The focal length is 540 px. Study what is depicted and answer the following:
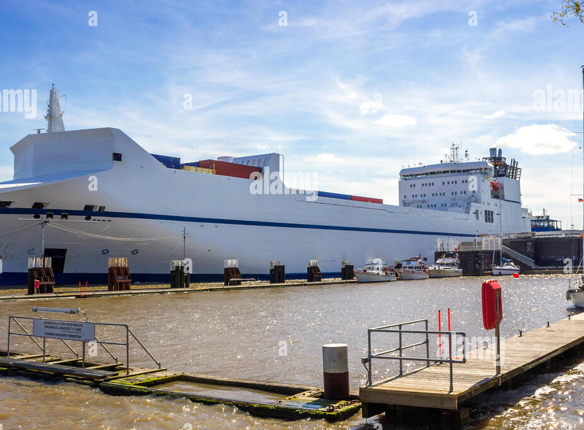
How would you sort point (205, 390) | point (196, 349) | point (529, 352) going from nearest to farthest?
point (205, 390)
point (529, 352)
point (196, 349)

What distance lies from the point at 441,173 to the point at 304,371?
61151 millimetres

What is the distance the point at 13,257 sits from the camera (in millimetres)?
27698

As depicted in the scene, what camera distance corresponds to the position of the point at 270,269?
3640cm

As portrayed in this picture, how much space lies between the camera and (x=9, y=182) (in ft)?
95.5

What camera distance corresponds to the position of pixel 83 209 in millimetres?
27793

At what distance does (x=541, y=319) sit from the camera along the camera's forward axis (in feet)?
59.4

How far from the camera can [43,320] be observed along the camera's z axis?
30.6ft

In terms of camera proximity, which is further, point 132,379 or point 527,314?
point 527,314

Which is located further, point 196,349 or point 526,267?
point 526,267

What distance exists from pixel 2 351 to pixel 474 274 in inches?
2032

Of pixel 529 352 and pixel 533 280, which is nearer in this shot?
pixel 529 352

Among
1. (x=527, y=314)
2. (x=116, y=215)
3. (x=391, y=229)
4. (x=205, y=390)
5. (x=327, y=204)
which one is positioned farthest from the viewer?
(x=391, y=229)

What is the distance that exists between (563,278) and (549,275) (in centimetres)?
636

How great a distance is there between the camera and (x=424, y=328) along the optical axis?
52.2 feet

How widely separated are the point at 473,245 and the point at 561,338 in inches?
1883

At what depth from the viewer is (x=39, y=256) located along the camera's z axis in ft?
89.6

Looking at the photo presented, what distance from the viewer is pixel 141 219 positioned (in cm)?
2988

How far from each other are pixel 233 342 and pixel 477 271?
156 ft

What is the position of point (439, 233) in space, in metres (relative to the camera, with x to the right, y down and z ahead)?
(16.71, 2.04, 62.11)

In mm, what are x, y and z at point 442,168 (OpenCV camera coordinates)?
(18464, -5722, 67150)

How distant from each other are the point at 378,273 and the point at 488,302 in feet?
116

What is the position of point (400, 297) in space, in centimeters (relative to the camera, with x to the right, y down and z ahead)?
(553, 417, 2783)
